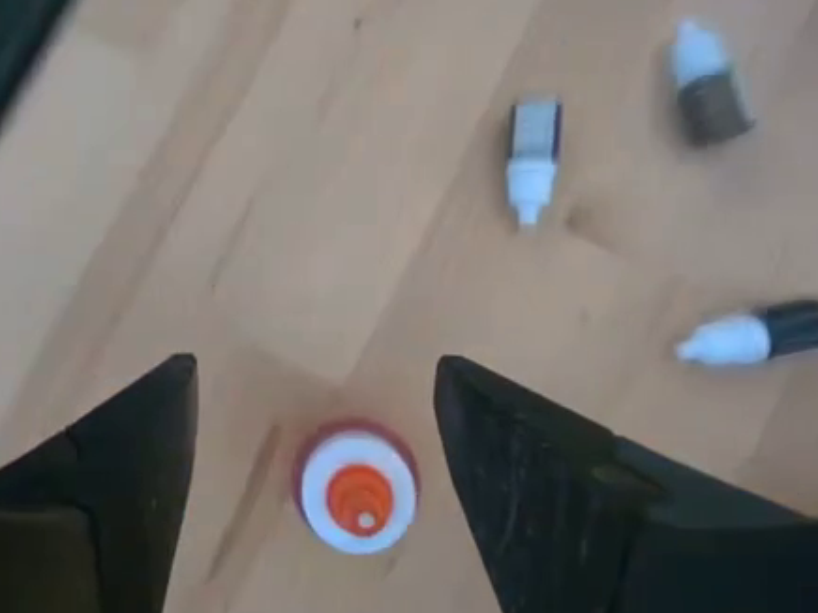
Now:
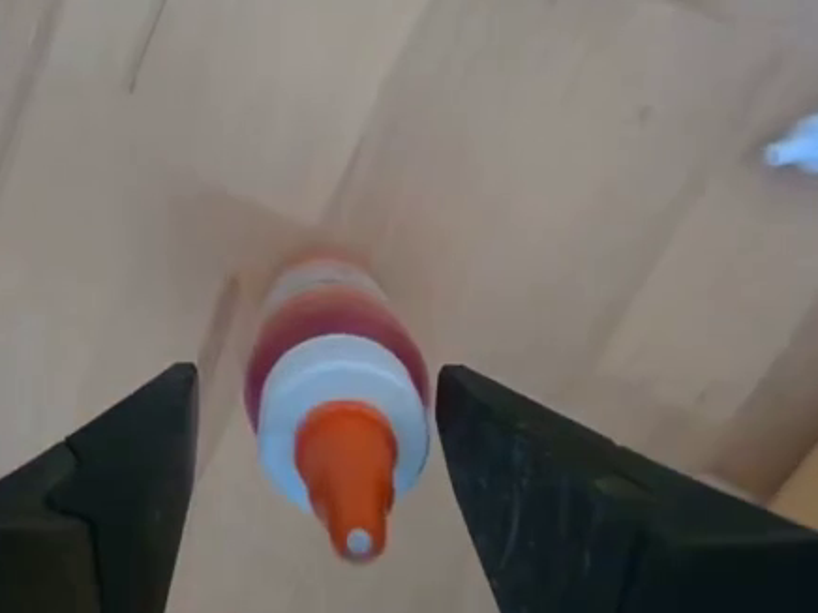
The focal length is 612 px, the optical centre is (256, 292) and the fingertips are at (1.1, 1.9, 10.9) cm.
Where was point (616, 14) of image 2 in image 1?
[557, 251]
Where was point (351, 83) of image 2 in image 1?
[370, 289]
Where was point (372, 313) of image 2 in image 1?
[378, 426]
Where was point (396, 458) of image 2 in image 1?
[393, 498]
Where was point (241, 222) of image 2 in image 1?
[285, 381]
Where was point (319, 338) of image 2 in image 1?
[340, 433]
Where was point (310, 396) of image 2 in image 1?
[335, 462]
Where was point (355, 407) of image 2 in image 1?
[365, 467]
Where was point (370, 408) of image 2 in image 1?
[375, 470]
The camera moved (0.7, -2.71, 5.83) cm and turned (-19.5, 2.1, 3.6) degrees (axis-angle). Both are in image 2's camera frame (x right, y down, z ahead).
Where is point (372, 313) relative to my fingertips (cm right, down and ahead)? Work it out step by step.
Same point in image 1: (378, 426)
Lens distortion: small
With the camera's turn undone = (378, 426) rotated by (19.5, -2.1, -3.6) degrees = (355, 208)
Parallax in y = 208 - 313 = -105 px
Pixels from centre = 208 - 292 = -84 px
Depth = (focal length * move down - pixels from centre * move ahead) / parallax = (612 * (-2.71) - (-84) * 5.83) / (-105) = (-1658.52 - (-489.72)) / (-105) = -1168.8 / (-105) = 11.1 cm
Right of the camera = (x - centre x) * depth / focal length = (372 - 256) * 11.1 / 612 = 2.1 cm
Down from the camera = (y - centre y) * depth / focal length = (313 - 292) * 11.1 / 612 = 0.4 cm
Offset = (right, down, depth) - fingertips = (2.1, 0.4, 11.1) - (1.1, 1.9, 10.9) = (1.0, -1.5, 0.2) cm
Between the fingers? maybe
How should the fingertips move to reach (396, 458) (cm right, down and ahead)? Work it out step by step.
Same point in image 1: (393, 498)
Lens distortion: small
With the camera's turn undone = (393, 498) rotated by (19.5, -2.1, -3.6) degrees = (369, 274)
Parallax in y = 274 - 458 = -184 px
Pixels from centre = 274 - 292 = -18 px
Depth = (focal length * move down - pixels from centre * move ahead) / parallax = (612 * (-2.71) - (-18) * 5.83) / (-184) = (-1658.52 - (-104.94)) / (-184) = -1553.58 / (-184) = 8.4 cm
Right of the camera = (x - centre x) * depth / focal length = (396 - 256) * 8.4 / 612 = 1.9 cm
Down from the camera = (y - centre y) * depth / focal length = (458 - 292) * 8.4 / 612 = 2.3 cm
Offset = (right, down, depth) - fingertips = (1.9, 2.3, 8.4) - (1.1, 1.9, 10.9) = (0.8, 0.4, -2.5) cm
Between the fingers? yes
